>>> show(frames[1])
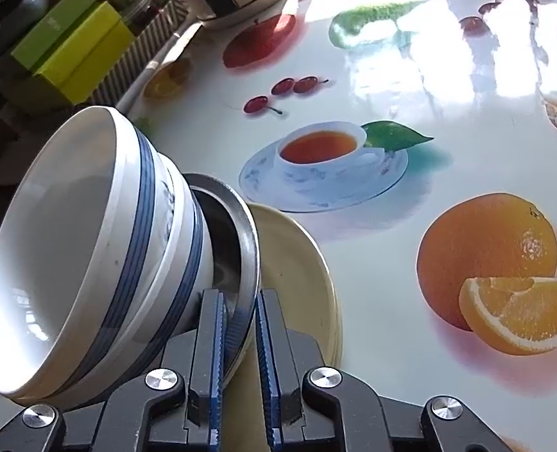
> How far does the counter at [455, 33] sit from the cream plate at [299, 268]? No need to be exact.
198 mm.
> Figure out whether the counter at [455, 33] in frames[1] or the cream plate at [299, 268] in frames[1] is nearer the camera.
The cream plate.
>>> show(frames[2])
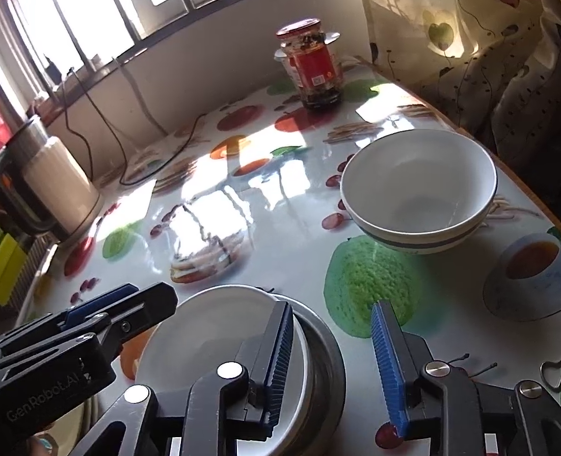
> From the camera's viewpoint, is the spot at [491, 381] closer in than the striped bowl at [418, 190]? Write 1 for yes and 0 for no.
1
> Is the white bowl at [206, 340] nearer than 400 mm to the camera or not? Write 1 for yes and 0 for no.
1
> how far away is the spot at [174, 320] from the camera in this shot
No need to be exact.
182 mm.
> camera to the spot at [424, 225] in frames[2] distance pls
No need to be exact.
232 mm.
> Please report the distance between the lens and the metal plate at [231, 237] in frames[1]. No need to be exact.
144 mm.
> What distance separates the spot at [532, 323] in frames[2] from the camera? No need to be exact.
147 mm.
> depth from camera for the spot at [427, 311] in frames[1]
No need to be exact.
155 mm.
